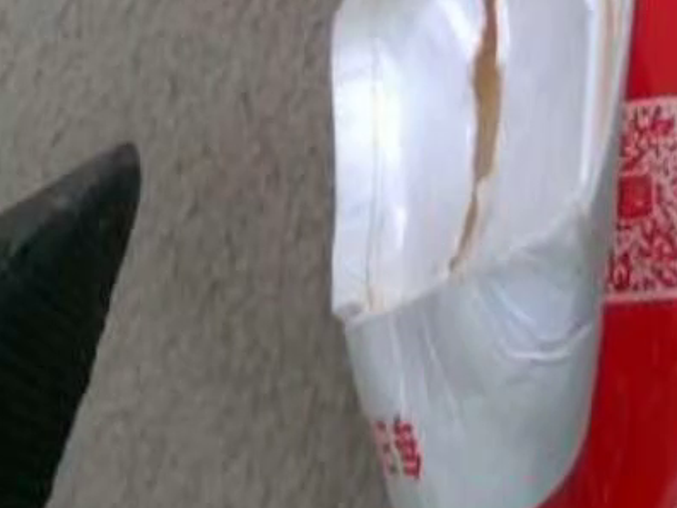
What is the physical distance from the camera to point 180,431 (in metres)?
0.160

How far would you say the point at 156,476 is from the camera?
0.160 m

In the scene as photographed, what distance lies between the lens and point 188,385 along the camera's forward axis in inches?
6.32

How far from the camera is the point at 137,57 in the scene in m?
0.171

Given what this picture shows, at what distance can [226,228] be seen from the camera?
16.2 centimetres

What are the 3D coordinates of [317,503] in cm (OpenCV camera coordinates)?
(-0.3, 3.3, 15.2)

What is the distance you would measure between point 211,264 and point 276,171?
0.018 metres

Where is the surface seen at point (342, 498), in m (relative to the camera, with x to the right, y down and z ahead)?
(0.001, 0.032, 0.151)

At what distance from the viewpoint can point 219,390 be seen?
159mm

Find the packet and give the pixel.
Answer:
[633, 231]

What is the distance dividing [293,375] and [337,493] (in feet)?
0.058

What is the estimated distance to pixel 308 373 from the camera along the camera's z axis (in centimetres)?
15.5

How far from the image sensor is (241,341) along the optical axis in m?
0.159
